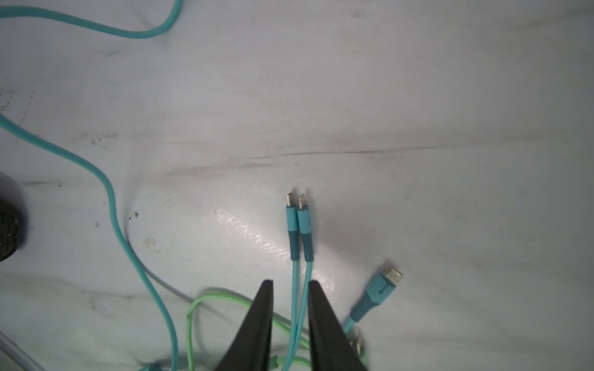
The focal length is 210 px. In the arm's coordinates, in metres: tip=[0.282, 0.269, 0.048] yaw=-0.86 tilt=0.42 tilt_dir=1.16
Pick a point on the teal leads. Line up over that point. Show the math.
Teal leads: at (304, 221)
Spot straight below the gripper: (302, 260)
Error right in the picture ~ 0.002 m
Error up in the picture ~ 0.024 m
Picture right, in the arm's axes = (cos(yaw), sin(yaw)) = (cos(-0.86), sin(-0.86)) = (0.652, -0.758)
Picture up, in the arm's axes = (-sin(yaw), cos(yaw)) = (0.758, 0.652)
Move = error right * picture right + error up * picture up = 0.002 * (0.652, -0.758) + 0.024 * (0.758, 0.652) = (0.019, 0.014) m
New position = tip + move = (0.282, 0.269) + (0.019, 0.014) = (0.301, 0.283) m
Length of the move = sqrt(0.019**2 + 0.014**2) = 0.024 m
Lined up before moving (within 0.02 m)? 0.024 >= 0.02, so no
